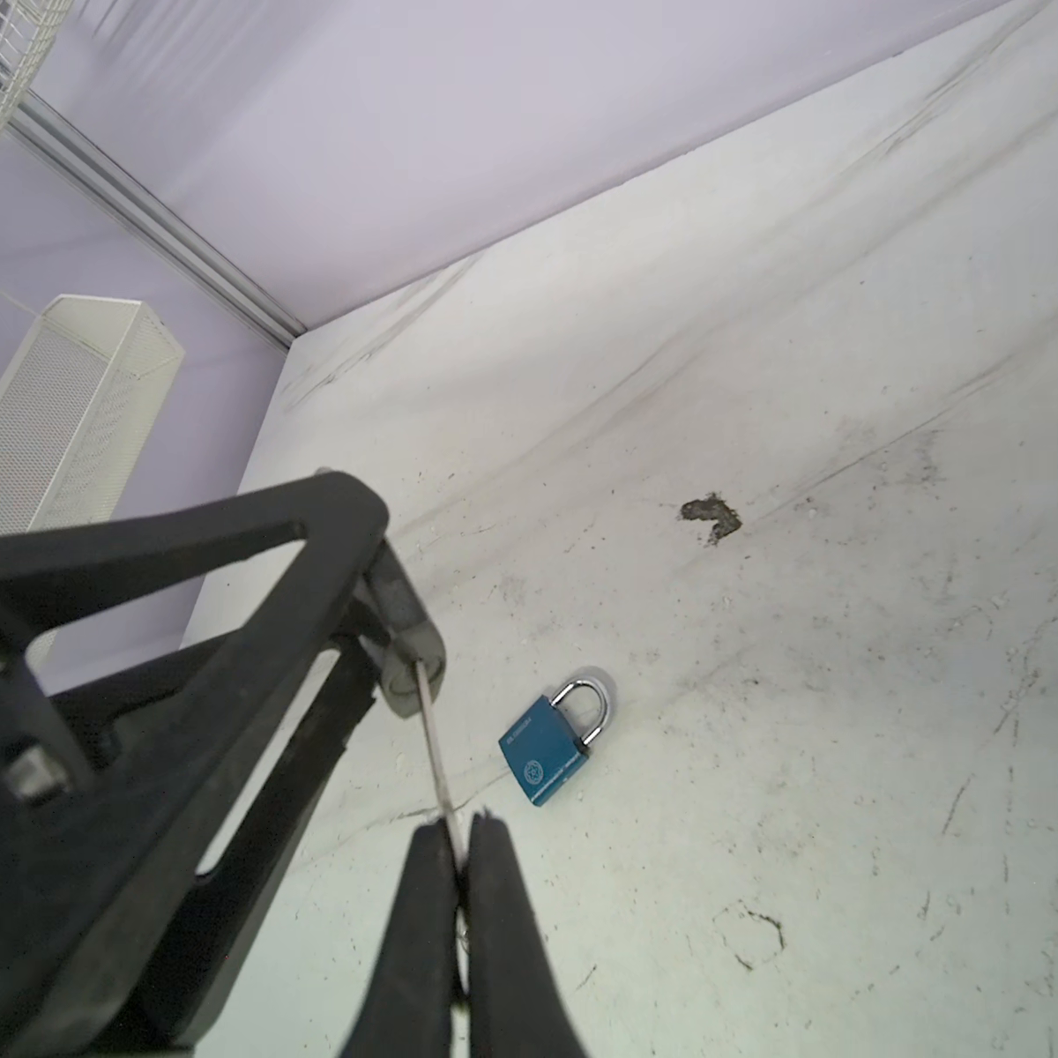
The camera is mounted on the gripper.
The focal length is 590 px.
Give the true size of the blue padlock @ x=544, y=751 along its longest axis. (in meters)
around 0.061 m
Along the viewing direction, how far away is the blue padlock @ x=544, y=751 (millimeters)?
Looks like 294 mm.
